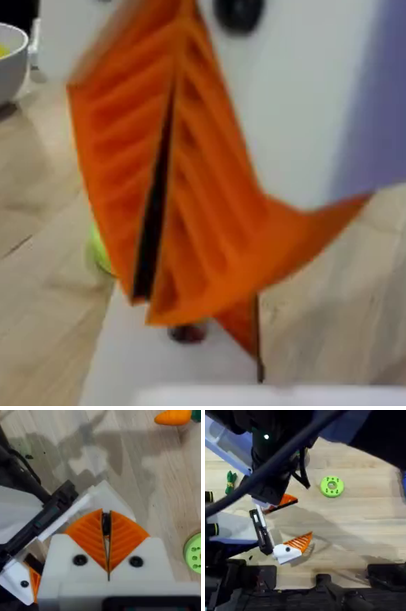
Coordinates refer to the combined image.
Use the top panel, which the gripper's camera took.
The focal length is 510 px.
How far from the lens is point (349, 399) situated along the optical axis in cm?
9.8

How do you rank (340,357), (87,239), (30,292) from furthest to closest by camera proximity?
(87,239), (30,292), (340,357)

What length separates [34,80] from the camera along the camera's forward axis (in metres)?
0.684

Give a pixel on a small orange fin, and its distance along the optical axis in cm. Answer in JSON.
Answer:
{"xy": [291, 234], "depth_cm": 10.0}

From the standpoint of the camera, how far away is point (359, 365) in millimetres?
333

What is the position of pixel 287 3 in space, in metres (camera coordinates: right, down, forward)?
(0.014, -0.033, 0.083)

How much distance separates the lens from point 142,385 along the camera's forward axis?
0.385 feet

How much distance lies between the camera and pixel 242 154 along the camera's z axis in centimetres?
10.5

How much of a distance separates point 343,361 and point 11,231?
0.934 ft

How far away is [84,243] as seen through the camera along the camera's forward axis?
42.9 cm

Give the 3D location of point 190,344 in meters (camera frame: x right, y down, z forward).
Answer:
(-0.003, 0.035, 0.129)

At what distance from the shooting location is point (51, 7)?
0.455 feet

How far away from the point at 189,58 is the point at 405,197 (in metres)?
0.429

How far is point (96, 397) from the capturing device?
11.6 centimetres

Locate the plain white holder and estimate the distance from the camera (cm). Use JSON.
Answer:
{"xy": [138, 354], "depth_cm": 12.4}

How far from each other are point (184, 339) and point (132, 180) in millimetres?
44

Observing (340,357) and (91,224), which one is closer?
(340,357)

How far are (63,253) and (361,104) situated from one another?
369 millimetres
